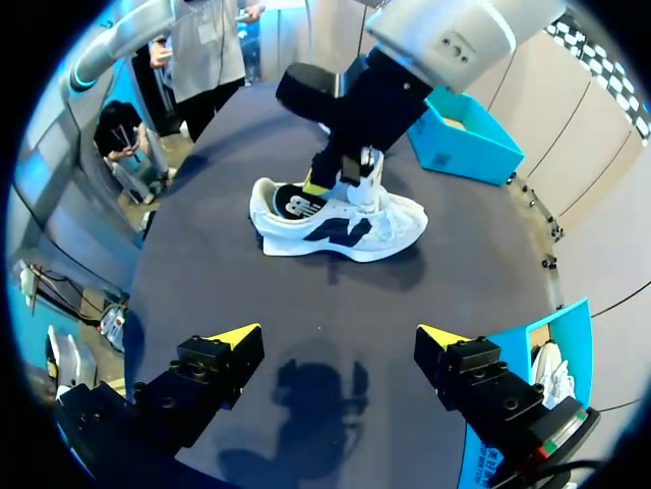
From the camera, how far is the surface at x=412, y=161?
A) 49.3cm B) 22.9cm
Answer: A
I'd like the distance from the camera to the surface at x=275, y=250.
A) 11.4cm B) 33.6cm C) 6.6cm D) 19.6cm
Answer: B
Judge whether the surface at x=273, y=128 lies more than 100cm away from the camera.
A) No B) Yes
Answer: A
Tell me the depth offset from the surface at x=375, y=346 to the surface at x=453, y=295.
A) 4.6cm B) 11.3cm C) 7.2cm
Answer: A
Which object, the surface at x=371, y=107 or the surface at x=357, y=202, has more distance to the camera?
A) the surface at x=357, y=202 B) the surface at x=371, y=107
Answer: A
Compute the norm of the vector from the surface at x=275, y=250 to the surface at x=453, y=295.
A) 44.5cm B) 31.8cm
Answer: B
